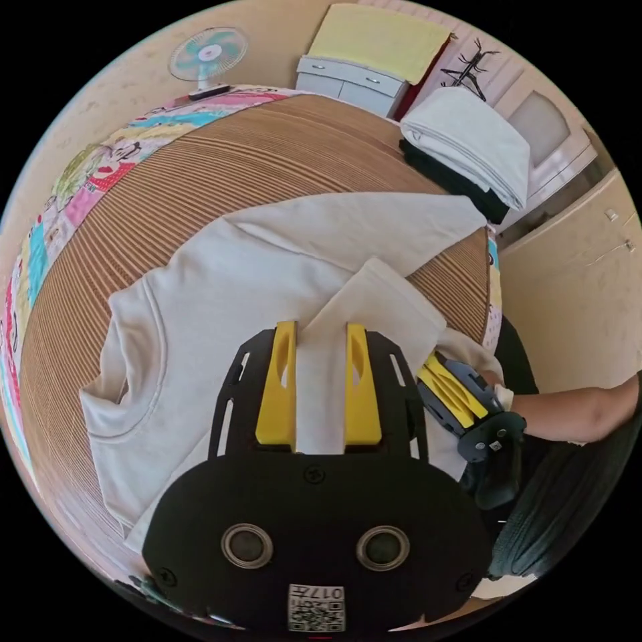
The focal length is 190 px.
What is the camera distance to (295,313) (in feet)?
0.529

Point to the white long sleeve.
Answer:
(220,295)

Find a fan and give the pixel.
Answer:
[206, 57]

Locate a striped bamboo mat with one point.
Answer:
(220, 160)

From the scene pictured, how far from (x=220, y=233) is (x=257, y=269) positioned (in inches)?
2.37

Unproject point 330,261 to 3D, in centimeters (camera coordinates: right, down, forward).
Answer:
(0.8, -6.4, 17.9)

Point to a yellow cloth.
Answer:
(378,38)

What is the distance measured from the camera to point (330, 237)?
19.1 cm

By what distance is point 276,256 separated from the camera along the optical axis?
0.167 m

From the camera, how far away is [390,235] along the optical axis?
0.213 m

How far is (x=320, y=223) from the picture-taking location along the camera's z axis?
0.193m

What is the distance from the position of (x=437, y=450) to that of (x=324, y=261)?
23.8 centimetres

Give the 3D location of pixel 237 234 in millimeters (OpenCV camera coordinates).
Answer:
(-84, -92, 165)

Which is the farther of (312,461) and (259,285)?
(259,285)

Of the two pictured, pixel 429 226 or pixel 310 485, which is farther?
pixel 429 226

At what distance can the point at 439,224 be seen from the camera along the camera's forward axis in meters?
0.241

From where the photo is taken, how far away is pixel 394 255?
0.681 ft

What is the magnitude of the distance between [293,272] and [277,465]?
153 mm

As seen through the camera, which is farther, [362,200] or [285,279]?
[362,200]

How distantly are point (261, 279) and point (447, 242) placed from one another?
0.912ft

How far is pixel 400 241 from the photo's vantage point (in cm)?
21.5
